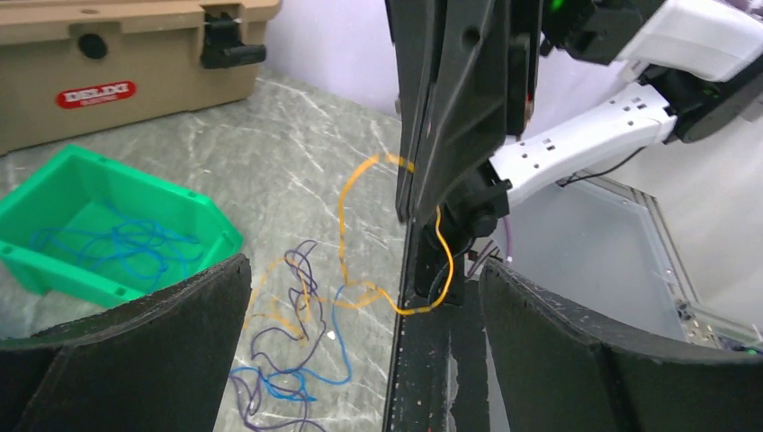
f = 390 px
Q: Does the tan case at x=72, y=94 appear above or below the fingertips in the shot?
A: above
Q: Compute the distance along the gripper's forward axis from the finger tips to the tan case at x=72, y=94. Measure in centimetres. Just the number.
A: 27.7
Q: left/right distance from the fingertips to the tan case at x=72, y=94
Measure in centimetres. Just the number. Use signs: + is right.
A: -32.6
